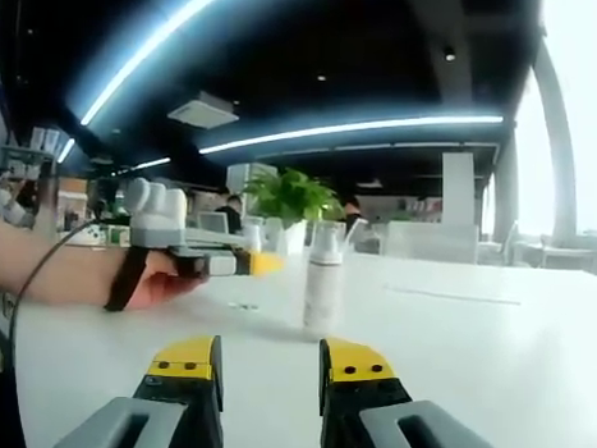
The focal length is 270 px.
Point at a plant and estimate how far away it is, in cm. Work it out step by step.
Location: (292, 196)
Endpoints: (253, 206), (326, 186)
Size in the image = √((326 - 253)² + (206 - 186)²) = 76 px
Actual size ≈ 27.5 cm
Depth = focal length · actual size / size in the image = 270 · 27.5 / 76 = 97.7 cm
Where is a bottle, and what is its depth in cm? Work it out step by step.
Location: (324, 279)
Endpoints: (306, 279), (343, 281)
Size in the image = √((343 - 306)² + (281 - 279)²) = 37 px
Actual size ≈ 3.7 cm
Depth = focal length · actual size / size in the image = 270 · 3.7 / 37 = 27.0 cm
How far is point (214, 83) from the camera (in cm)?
330.5
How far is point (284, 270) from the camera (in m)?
0.655
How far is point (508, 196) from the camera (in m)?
3.385
